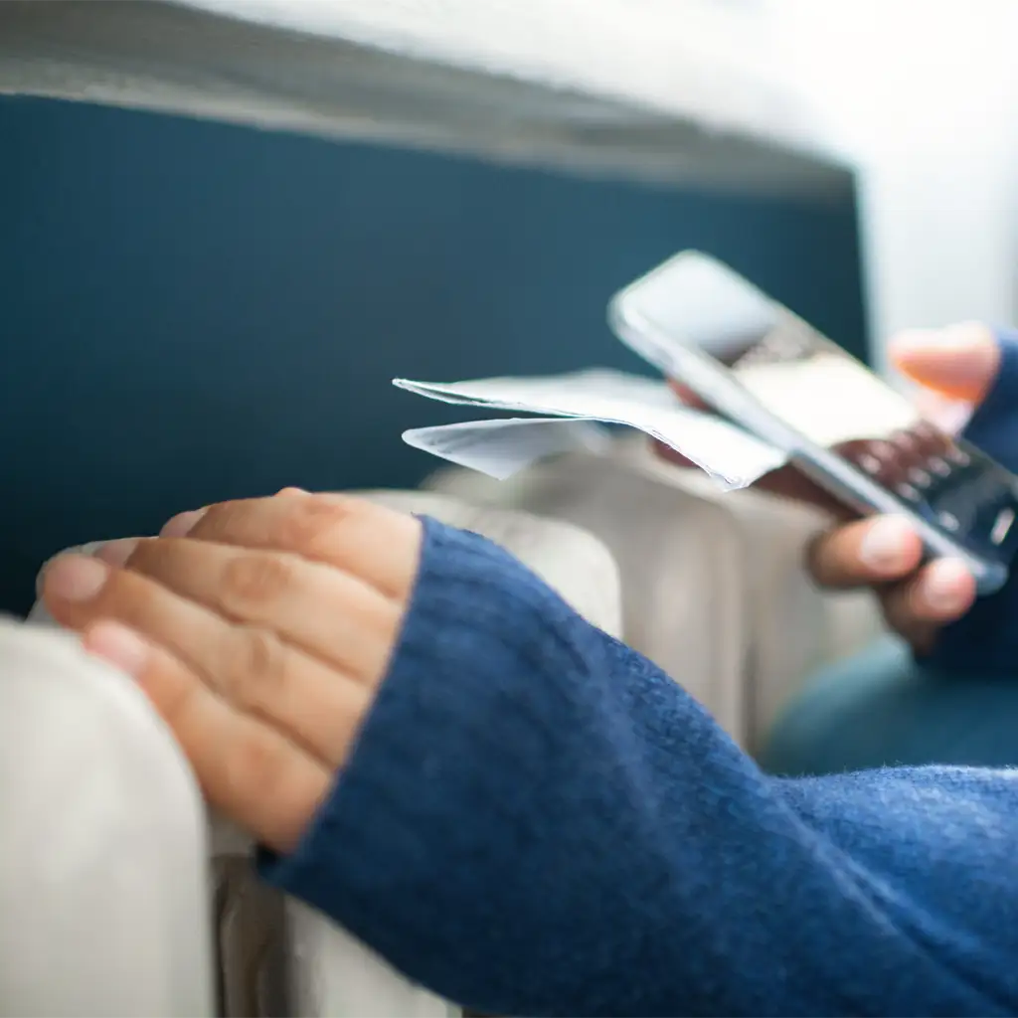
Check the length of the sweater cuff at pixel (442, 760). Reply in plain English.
In the real world, the longest dimension of the sweater cuff at pixel (442, 760) is about 10.4 centimeters.
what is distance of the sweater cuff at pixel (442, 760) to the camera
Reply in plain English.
The estimated depth of the sweater cuff at pixel (442, 760) from the camera is 38.0 centimeters.
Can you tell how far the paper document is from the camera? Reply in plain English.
The z-distance from the camera to the paper document is 48.6 centimeters.
